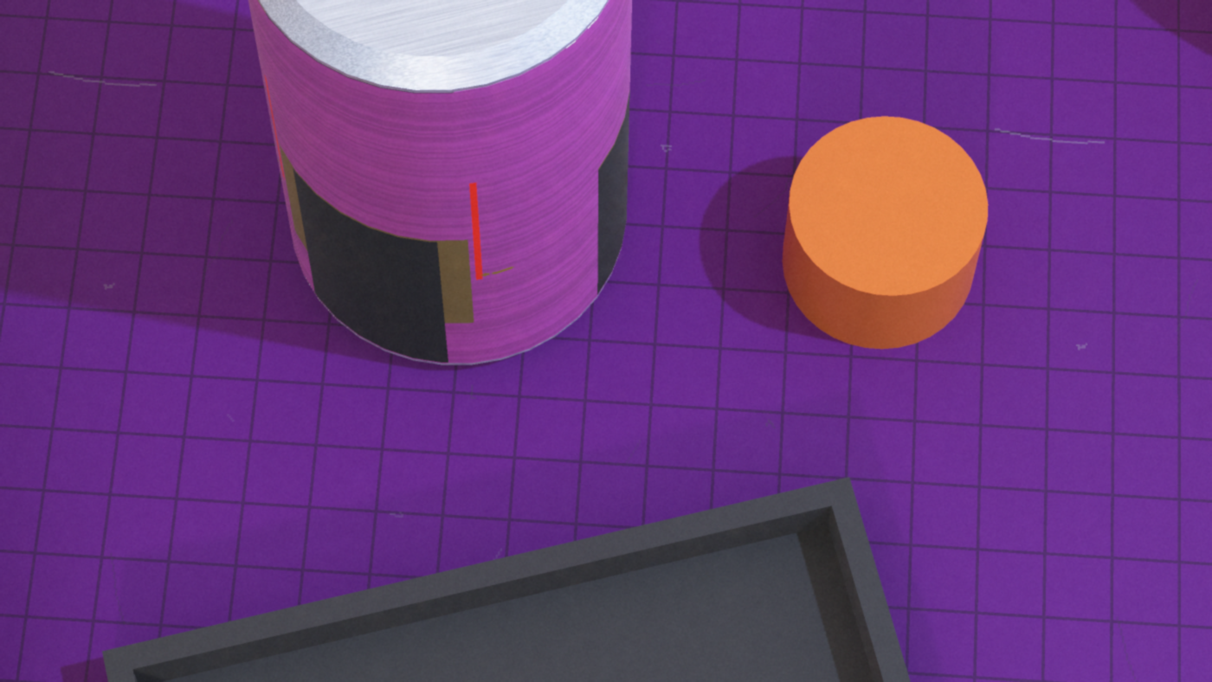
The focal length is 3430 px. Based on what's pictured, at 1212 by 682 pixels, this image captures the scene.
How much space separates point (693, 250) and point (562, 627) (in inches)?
3.28

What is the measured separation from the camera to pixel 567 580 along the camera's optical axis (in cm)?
64.2

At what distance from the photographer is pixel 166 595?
647 mm

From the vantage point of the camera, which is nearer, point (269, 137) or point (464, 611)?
point (464, 611)

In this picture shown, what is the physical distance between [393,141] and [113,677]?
12.0 centimetres

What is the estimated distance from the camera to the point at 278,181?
26.85 inches

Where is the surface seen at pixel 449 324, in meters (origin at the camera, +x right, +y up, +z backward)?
(-0.029, 0.003, -0.644)

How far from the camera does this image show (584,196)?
61.9 cm

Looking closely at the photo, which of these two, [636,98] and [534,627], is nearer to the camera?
[534,627]

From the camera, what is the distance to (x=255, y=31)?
0.586m

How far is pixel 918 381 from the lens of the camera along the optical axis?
666mm

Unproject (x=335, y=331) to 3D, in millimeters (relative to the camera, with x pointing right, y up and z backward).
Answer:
(-53, 2, -669)

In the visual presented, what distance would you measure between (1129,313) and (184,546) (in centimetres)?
18.9

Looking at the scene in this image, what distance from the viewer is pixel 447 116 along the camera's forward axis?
56.6 centimetres

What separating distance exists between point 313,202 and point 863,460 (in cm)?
12.0

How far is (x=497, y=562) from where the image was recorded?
0.636 m
